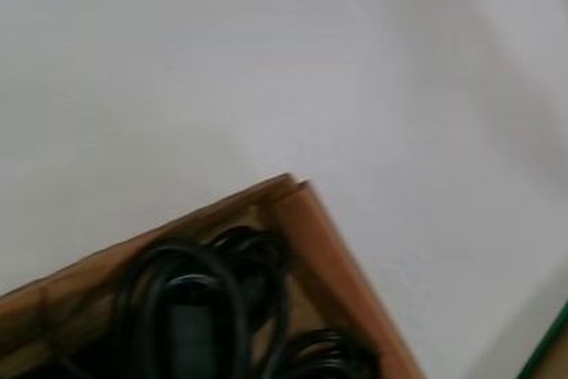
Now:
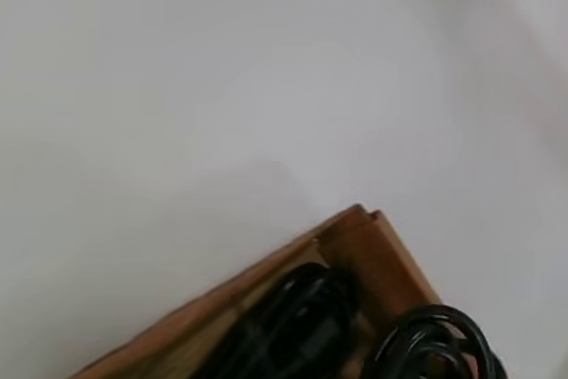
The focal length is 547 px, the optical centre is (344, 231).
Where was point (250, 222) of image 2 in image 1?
[191, 186]
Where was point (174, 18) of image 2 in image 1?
out of view
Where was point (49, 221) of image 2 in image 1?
out of view
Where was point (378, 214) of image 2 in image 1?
[305, 185]
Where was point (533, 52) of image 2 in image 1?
[493, 49]
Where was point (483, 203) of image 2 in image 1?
[426, 188]
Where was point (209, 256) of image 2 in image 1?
[148, 213]
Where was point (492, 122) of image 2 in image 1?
[443, 113]
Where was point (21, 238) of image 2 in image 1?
out of view
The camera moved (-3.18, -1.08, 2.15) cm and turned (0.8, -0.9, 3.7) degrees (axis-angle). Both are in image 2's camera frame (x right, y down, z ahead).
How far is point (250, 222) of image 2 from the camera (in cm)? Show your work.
Match in image 1: (191, 186)
Lens distortion: small
Corrected for the turn = (191, 186) rotated by (-0.8, 0.9, -3.7) degrees = (198, 203)
Disparity in x = 198 - 250 = -52 px
Pixels from centre = 198 - 344 = -146 px
Depth = (focal length · move right - pixels from centre · move ahead) / disparity = (547 · (-3.18) - (-146) · 2.15) / (-52) = (-1739.46 - (-313.9)) / (-52) = -1425.56 / (-52) = 27.4 cm
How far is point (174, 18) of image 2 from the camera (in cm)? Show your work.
Match in image 1: out of view, so can't triangulate
Depth by eye ≈ 27.4 cm
